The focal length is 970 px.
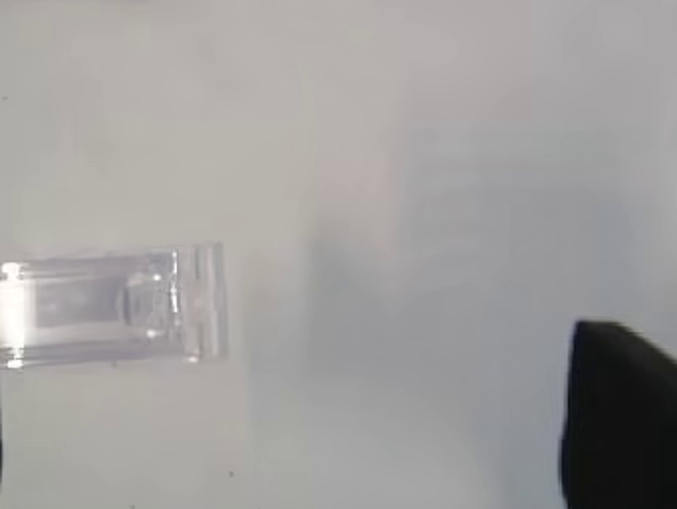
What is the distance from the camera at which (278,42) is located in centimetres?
32.6

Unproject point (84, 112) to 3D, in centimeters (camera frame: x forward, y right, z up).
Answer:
(32.1, -8.6, 4.8)

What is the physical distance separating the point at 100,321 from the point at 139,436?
40 mm

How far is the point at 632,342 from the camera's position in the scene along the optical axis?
4.48 inches

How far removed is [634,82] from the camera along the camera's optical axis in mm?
334

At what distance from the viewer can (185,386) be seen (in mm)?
323

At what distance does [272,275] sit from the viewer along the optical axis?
1.067 ft

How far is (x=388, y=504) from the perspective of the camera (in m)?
0.328

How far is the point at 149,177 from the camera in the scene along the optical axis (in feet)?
1.058

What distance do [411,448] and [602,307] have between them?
79 mm

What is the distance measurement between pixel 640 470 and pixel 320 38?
246 mm

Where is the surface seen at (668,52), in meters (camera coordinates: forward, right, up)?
(0.335, 0.112, 0.069)

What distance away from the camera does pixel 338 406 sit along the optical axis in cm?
32.7

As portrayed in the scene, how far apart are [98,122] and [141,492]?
0.123 meters

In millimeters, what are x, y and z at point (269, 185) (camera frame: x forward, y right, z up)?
(325, -23, 23)

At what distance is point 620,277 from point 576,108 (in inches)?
2.31

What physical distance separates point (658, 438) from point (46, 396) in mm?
257

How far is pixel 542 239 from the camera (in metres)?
0.332
